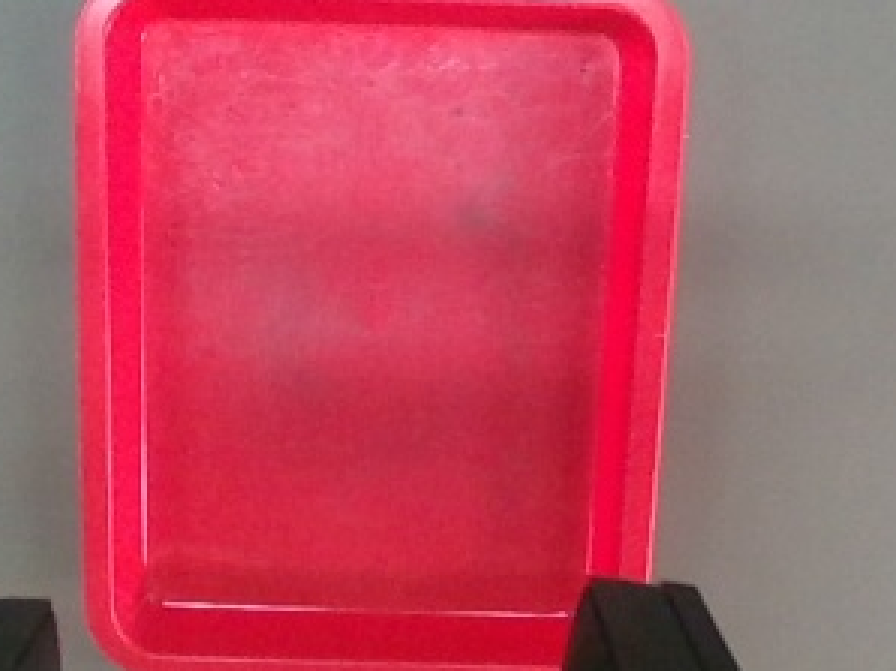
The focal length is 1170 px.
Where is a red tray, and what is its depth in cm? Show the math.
Pixel: (377, 194)
Endpoints: (83, 318), (666, 335)
Size in pixels = √((666 - 83)² + (335 - 318)²) = 583 px
Physical size ≈ 26.1 cm
Distance = focal length · physical size / size in pixels = 1170 · 26.1 / 583 = 52.4 cm
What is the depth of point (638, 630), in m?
0.17
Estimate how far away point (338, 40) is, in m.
0.53
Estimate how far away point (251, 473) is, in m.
0.56
